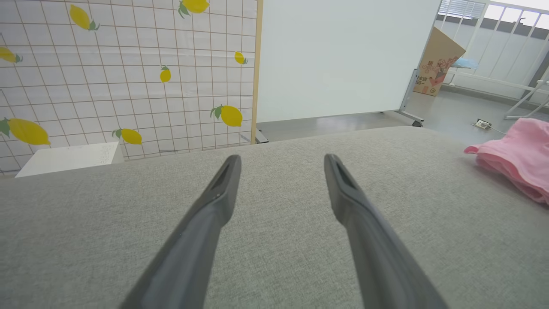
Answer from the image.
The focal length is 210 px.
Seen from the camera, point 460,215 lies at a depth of 22 centimetres.
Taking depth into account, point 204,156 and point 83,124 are 58 centimetres apart.
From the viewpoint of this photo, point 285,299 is 13 centimetres away.
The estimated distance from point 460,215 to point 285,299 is 21 centimetres.
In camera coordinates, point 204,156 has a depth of 28 centimetres.
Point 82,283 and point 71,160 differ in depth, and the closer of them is point 82,283.
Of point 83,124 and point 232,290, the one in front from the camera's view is point 232,290.
